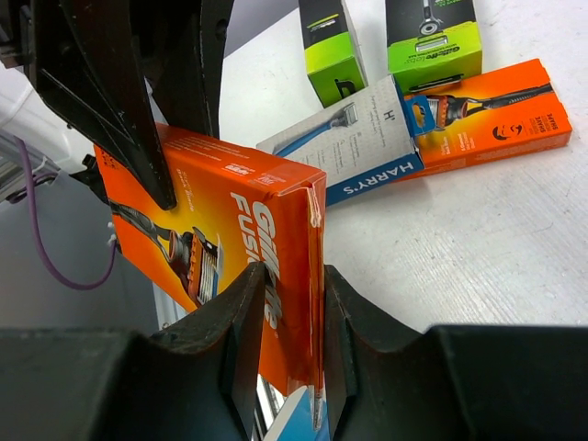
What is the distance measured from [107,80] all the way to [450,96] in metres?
0.37

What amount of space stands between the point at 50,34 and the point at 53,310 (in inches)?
21.42

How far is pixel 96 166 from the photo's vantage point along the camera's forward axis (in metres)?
0.41

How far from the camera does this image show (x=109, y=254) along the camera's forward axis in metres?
0.55

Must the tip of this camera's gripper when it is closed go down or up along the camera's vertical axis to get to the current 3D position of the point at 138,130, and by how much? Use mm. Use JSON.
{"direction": "up", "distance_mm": 55}

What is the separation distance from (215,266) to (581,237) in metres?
0.32

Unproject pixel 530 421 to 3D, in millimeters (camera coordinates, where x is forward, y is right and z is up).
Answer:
(28, 19, -16)

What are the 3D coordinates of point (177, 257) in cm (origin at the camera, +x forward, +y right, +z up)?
(19.6, -6.2, -2.1)

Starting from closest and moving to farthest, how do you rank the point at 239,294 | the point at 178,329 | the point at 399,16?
the point at 178,329 < the point at 239,294 < the point at 399,16

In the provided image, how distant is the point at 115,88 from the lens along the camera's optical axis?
0.13 metres

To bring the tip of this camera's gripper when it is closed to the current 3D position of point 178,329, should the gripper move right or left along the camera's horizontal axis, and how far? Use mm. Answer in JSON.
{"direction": "left", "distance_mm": 22}

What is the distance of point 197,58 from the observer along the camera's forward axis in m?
0.15

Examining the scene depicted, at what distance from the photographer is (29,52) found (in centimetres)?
14.2

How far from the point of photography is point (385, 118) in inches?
14.60

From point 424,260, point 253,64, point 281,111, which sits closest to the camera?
point 424,260

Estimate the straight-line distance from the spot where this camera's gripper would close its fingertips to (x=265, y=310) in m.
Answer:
0.02

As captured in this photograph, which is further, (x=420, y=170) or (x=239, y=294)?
(x=420, y=170)

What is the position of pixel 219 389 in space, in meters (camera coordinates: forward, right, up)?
(0.062, -0.013, -0.029)

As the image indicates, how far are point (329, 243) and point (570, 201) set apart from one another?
230mm

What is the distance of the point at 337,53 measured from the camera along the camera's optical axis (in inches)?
15.47

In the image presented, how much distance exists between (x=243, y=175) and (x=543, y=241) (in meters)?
0.31

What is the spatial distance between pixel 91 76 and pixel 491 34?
471mm

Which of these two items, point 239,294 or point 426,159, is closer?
point 239,294

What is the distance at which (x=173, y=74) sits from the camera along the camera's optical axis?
0.557ft

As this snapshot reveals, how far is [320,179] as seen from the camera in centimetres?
12.3

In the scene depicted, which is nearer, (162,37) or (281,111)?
(162,37)

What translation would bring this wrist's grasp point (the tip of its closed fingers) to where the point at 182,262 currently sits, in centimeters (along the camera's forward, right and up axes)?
(4.4, -5.6, -0.4)
